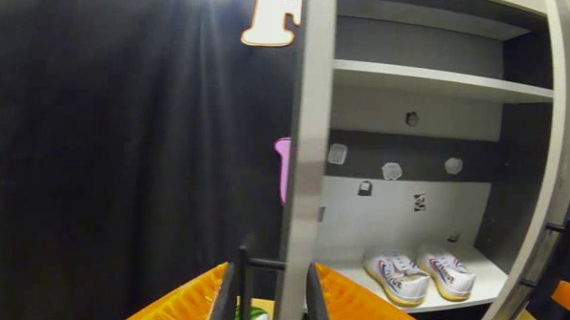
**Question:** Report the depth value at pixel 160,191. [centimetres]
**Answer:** 87.5 cm

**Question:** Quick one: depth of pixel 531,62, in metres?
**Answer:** 0.504 m

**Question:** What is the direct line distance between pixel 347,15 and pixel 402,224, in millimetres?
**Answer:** 591 mm

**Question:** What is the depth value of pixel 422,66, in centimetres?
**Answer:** 65.3 cm

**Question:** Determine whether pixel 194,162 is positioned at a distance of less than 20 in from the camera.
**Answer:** Nope

